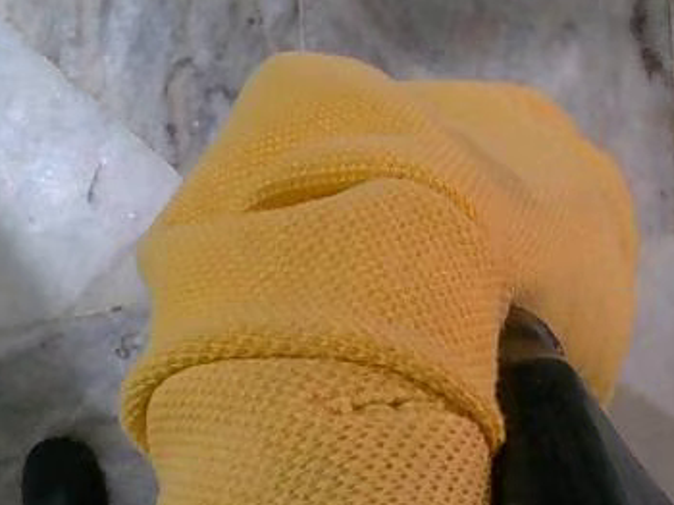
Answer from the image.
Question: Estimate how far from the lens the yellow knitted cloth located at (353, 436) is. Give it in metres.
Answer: 0.056 metres

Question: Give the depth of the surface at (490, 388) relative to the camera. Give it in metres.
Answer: 0.063 metres

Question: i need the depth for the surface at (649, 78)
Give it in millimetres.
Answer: 692 millimetres

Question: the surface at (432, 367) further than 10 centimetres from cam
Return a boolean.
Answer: false

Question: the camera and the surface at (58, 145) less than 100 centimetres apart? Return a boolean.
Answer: true

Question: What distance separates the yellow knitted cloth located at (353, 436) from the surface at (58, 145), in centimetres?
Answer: 73.5 centimetres

